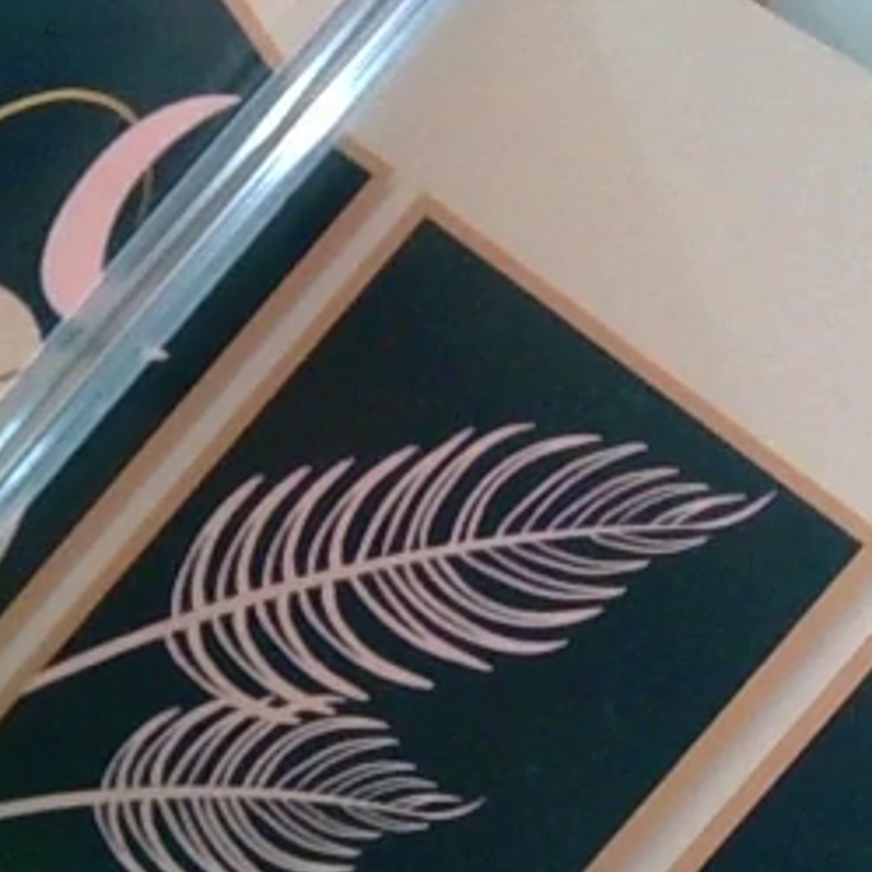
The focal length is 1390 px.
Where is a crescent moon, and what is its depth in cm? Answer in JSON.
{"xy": [75, 253], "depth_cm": 79.0}
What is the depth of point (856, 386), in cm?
72.1
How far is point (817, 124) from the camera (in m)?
0.75
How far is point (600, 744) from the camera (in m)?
0.72
